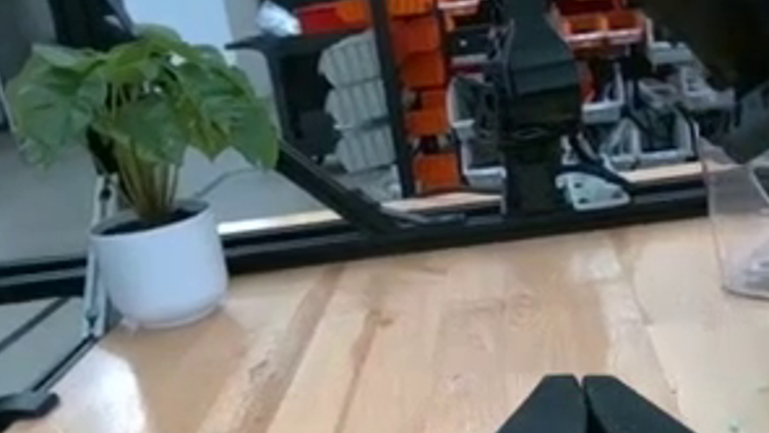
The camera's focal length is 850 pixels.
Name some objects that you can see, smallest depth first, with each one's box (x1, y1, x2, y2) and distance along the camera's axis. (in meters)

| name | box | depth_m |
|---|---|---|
| potted green plant | [5, 26, 279, 329] | 0.634 |
| orange storage bin | [391, 16, 443, 57] | 2.854 |
| orange storage bin | [401, 52, 448, 91] | 2.894 |
| orange storage bin | [407, 104, 451, 138] | 2.973 |

